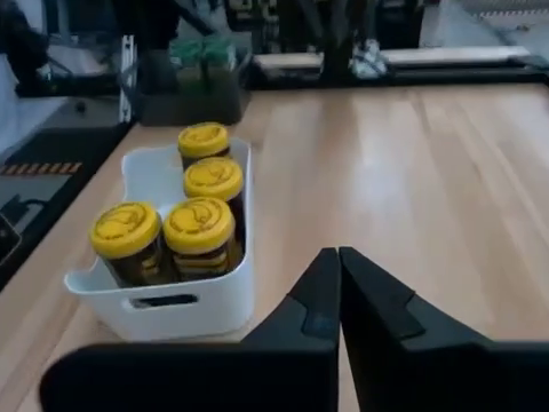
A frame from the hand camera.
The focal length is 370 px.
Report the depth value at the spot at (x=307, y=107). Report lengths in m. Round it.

approx. 0.64 m

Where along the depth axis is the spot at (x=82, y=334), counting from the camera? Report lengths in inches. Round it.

approx. 13 in

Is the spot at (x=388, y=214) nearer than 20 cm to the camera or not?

no

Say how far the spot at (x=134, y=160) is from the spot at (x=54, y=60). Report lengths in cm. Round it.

approx. 51 cm

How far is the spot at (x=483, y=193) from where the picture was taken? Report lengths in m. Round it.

approx. 0.43 m

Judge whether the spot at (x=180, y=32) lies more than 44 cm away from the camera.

yes

